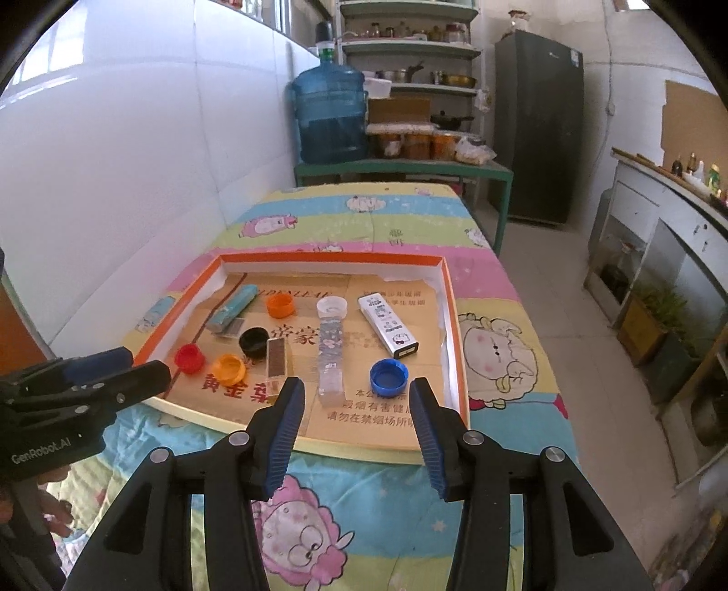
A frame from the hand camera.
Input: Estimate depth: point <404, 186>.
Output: 66.9 cm
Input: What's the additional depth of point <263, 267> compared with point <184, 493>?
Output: 29.8 cm
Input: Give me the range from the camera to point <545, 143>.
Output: 135.1 cm
